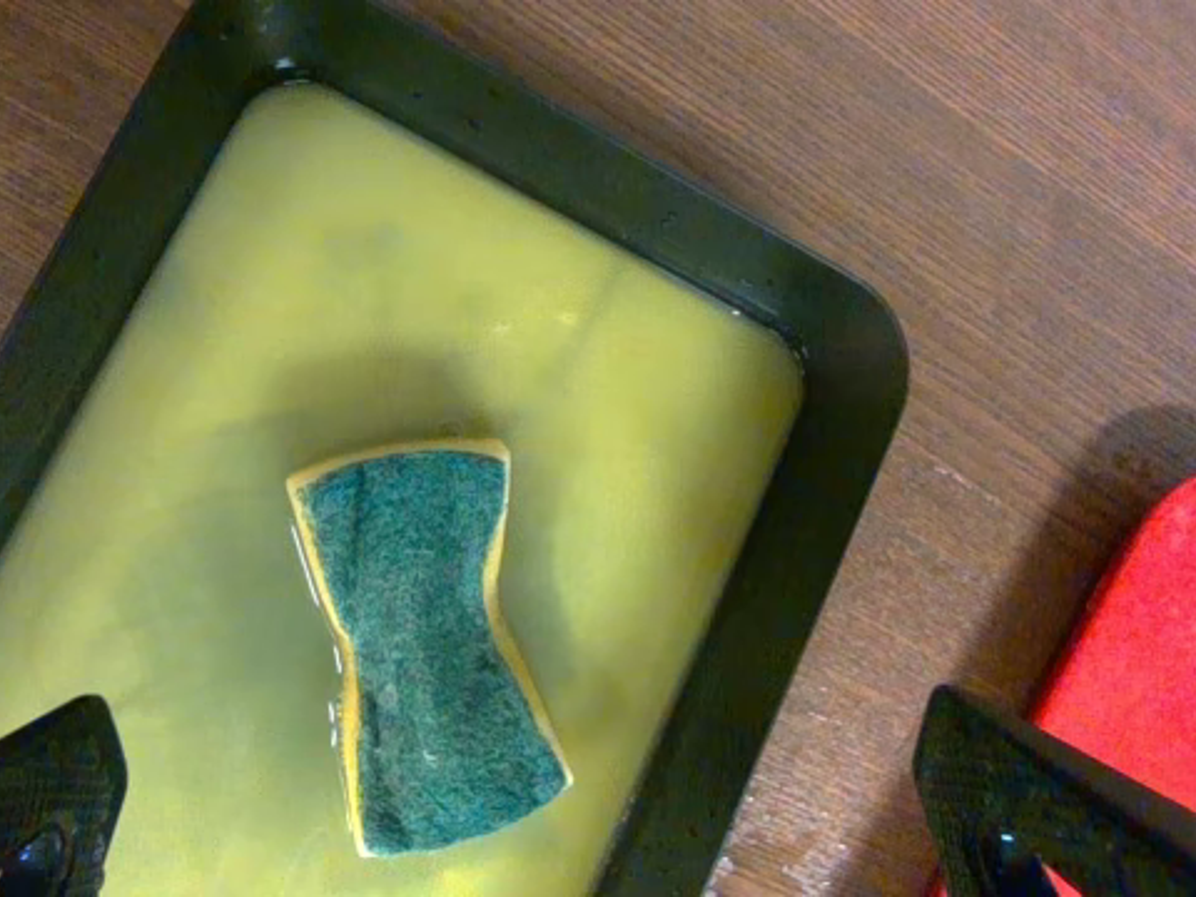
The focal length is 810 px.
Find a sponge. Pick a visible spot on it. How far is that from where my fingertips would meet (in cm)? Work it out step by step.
Where the fingertips would meet: at (518, 737), depth ≈ 9.5 cm
Sponge: at (454, 763), depth ≈ 18.4 cm
Ahead = object depth - fingertip depth = 18.4 - 9.5 = 8.9 cm
Right of the fingertips ≈ -1.6 cm
Down from the fingertips ≈ 3.8 cm
Straight-line distance = sqrt(ahead^2 + right^2 + down^2) = sqrt(8.9^2 + (-1.6)^2 + 3.8^2) = 9.8 cm
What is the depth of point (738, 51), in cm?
24.4
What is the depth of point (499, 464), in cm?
19.1
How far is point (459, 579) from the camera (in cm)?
18.9
